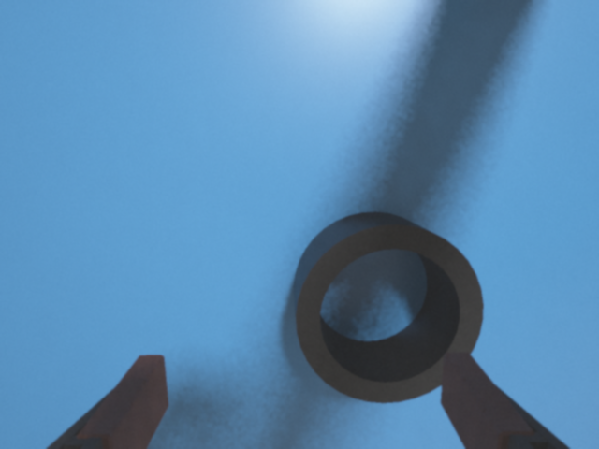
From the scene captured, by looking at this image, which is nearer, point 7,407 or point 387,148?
point 387,148

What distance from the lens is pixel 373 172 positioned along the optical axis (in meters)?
0.236

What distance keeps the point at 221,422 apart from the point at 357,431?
0.096 meters

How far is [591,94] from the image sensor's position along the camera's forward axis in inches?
9.16

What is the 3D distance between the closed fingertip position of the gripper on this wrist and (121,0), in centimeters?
22.6

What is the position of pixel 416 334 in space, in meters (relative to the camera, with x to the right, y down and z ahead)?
(0.075, 0.070, 0.240)

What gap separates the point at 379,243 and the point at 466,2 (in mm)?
154

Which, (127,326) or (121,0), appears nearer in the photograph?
(121,0)

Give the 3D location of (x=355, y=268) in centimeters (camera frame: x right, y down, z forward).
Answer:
(3.7, 2.9, 24.6)

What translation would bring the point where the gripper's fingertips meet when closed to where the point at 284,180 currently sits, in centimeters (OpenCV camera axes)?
(-1.0, -7.3, 12.5)

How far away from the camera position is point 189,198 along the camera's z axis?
23.4 cm

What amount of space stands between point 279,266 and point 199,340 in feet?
0.242

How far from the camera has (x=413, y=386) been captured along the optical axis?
0.209 meters

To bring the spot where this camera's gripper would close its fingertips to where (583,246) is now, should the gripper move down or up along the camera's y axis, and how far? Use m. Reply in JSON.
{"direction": "up", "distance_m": 0.031}

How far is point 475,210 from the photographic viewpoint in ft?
0.797

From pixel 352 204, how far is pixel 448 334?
0.094 meters

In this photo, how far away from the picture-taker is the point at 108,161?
0.228 m

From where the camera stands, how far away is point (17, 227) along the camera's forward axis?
23.3 centimetres

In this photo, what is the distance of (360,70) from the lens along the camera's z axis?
22.5 cm

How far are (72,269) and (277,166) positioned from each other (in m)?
0.146

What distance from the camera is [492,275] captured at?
25.1cm

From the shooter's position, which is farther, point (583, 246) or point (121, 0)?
point (583, 246)

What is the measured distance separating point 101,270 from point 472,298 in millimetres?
223

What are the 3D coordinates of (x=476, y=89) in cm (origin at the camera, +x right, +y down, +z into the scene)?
(10.8, -8.3, 23.0)

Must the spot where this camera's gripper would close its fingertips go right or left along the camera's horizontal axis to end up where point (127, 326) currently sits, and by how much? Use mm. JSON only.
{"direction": "left", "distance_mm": 114}
